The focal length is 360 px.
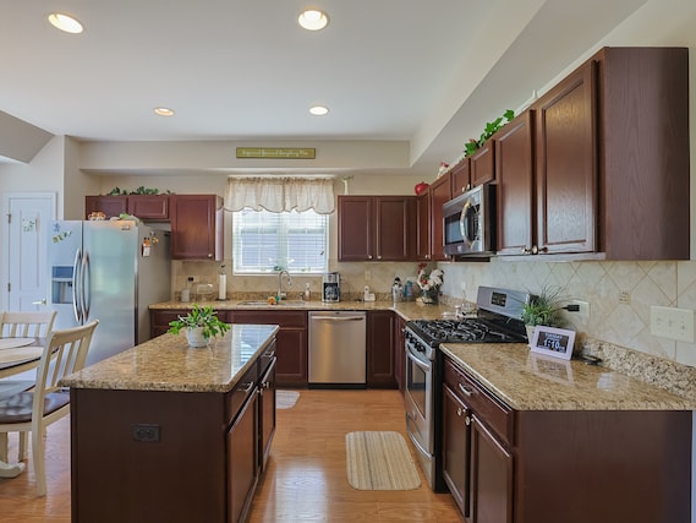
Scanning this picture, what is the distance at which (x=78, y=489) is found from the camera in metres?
1.47

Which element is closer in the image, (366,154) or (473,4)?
(473,4)

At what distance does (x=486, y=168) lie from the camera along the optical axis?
2.26 metres

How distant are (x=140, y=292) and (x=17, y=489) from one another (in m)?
1.91

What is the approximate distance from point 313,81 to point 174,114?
1499 mm

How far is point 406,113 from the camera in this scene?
3424 millimetres

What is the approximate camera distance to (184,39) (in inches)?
88.6

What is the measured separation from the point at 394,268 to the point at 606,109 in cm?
330

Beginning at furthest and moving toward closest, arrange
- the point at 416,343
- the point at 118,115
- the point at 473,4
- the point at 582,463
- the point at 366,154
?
1. the point at 366,154
2. the point at 118,115
3. the point at 416,343
4. the point at 473,4
5. the point at 582,463

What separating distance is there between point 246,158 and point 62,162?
2023 mm

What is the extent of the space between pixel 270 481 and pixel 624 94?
2.64m

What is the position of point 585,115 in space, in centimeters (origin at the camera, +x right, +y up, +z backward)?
(90, 55, -141)

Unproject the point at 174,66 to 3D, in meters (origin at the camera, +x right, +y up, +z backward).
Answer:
(-1.25, 1.40, -2.56)

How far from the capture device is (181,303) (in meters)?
4.18

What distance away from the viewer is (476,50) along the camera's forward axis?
7.44 ft

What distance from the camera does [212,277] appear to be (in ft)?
14.9

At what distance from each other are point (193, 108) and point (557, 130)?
117 inches

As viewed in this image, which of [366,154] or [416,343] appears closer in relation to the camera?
[416,343]

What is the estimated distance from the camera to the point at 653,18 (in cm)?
150

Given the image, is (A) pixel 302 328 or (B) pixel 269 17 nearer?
(B) pixel 269 17

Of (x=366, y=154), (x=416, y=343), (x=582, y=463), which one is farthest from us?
(x=366, y=154)

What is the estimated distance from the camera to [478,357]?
6.17ft

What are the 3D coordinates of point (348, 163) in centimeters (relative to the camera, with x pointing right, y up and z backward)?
(-1, 112, -414)
